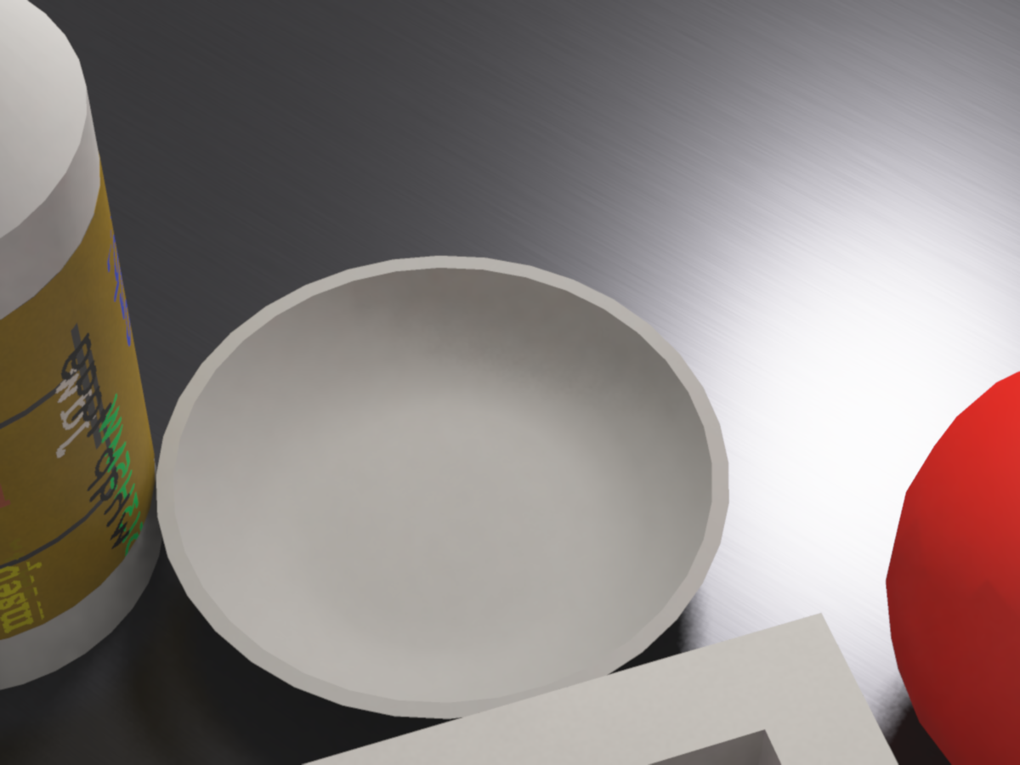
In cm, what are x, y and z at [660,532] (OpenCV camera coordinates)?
(2.7, 2.7, 41.8)

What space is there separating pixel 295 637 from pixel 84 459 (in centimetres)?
5.1

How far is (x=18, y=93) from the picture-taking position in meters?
0.34

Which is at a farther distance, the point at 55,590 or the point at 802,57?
the point at 802,57

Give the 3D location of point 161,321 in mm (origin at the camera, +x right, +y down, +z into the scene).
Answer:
(-68, -12, 461)

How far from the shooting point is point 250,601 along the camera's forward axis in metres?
0.41

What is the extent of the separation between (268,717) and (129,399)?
6.1cm

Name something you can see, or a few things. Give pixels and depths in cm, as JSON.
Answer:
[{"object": "bowl", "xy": [442, 486], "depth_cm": 43.2}]

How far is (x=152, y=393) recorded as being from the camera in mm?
450

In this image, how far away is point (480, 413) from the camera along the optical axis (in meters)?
0.44

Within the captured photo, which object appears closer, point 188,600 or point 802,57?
point 188,600

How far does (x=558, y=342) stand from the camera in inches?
17.40

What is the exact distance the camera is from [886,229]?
0.48 metres

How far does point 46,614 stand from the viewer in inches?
15.67

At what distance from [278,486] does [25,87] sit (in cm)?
11.5

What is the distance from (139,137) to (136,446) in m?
0.11

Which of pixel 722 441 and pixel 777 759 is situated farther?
pixel 722 441

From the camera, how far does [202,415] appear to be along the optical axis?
1.390ft
